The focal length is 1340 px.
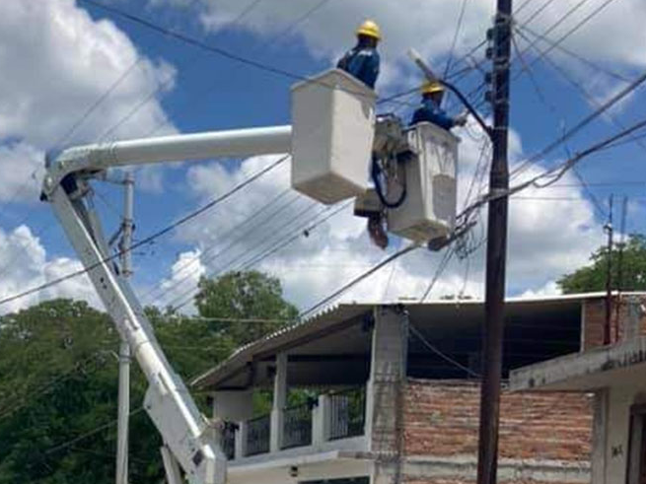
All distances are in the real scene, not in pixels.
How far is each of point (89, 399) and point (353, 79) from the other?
117 feet

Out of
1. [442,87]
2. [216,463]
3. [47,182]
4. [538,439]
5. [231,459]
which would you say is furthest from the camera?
[231,459]

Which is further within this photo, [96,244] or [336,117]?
[96,244]

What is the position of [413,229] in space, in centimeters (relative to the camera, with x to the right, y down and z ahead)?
(82, -12, 1205)

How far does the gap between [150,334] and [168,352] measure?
103 feet

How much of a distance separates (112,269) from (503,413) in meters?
8.99

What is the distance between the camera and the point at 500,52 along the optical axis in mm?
15942

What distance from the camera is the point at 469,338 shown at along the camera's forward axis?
27768 millimetres

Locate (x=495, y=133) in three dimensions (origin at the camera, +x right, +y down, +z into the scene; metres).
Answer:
(2.03, -1.27, 15.74)

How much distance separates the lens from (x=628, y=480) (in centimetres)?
1622

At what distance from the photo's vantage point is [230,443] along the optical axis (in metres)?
35.7

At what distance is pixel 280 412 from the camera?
95.9 feet

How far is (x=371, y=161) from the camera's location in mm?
11856

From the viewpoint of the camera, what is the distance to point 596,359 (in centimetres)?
1401

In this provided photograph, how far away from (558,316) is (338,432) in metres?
4.92

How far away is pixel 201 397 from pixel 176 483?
28301 millimetres

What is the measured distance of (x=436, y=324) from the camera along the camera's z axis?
25.5 meters

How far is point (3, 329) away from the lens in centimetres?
5458

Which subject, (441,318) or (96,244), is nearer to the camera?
(96,244)

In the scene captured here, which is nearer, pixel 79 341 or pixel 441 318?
pixel 441 318

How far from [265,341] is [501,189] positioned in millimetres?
14034

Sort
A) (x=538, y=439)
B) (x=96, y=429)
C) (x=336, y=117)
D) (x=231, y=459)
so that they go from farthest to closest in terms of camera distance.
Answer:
(x=96, y=429) > (x=231, y=459) > (x=538, y=439) > (x=336, y=117)

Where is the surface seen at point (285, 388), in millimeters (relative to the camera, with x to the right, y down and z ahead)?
(-847, 3319, 30169)
